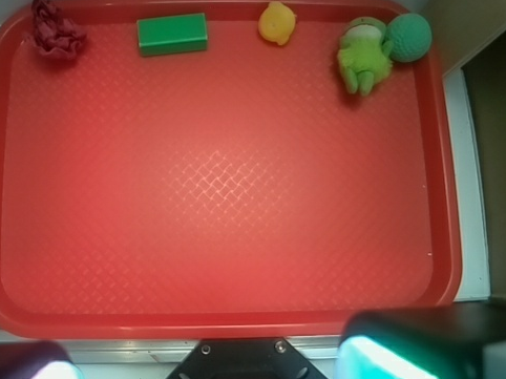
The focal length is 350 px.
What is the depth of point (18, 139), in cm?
30.3
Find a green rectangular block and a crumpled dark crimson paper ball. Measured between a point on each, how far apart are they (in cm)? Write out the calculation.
Green rectangular block: at (173, 33), depth ≈ 29.9 cm
Crumpled dark crimson paper ball: at (54, 30), depth ≈ 28.6 cm
Gap across the image ≈ 10.3 cm
Depth gap = 29.9 - 28.6 = 1.3 cm
Straight-line distance = sqrt(gap across the image^2 + depth gap^2) = sqrt(10.3^2 + 1.3^2) = 10.4 cm
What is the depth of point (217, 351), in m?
0.271
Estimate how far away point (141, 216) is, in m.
0.298
